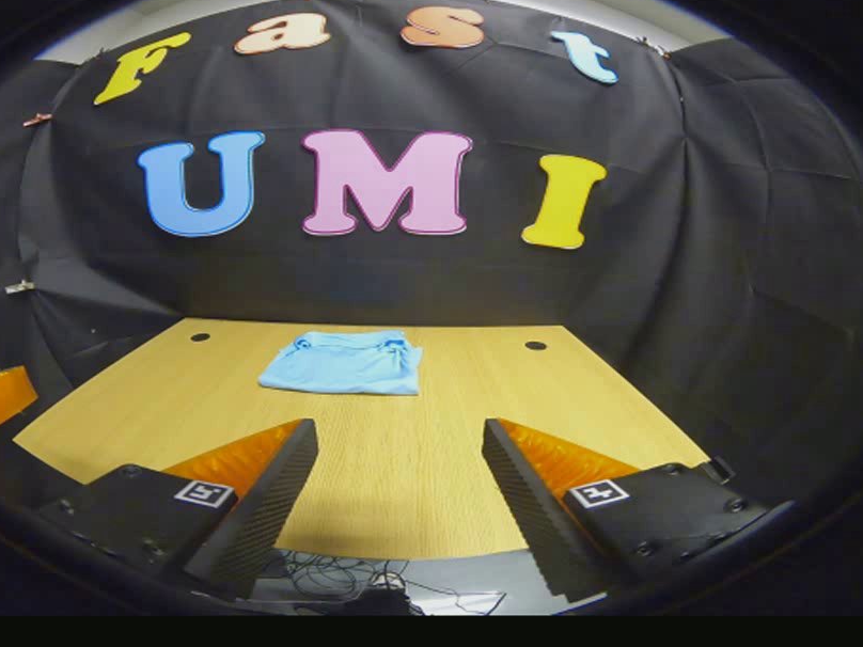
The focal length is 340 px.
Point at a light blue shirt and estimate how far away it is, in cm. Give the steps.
Location: (329, 361)
Endpoints: (274, 360), (419, 362)
Apparent span = √((419 - 274)² + (362 - 360)²) = 145 px
Physical span ≈ 17.4 cm
Distance from the camera = focal length · physical span / apparent span = 340 · 17.4 / 145 = 40.8 cm
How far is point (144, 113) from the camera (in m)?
0.31
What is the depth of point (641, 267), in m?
0.45
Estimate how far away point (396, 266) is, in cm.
45.7
